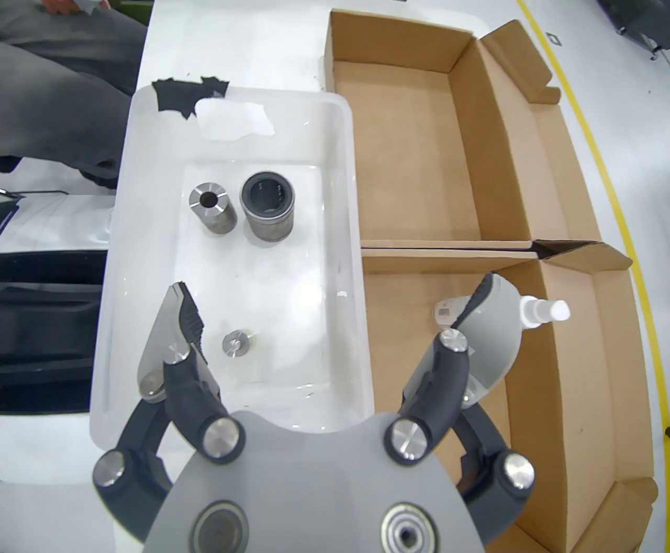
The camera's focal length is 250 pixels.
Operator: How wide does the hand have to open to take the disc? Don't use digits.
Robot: Three centimetres
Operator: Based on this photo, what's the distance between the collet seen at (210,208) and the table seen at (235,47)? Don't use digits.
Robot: Twenty-nine centimetres
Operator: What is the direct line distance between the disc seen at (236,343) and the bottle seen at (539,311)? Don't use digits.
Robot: Twenty-five centimetres
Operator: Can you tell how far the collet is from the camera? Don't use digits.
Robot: Twenty-five centimetres
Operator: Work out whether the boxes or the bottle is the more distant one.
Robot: The boxes
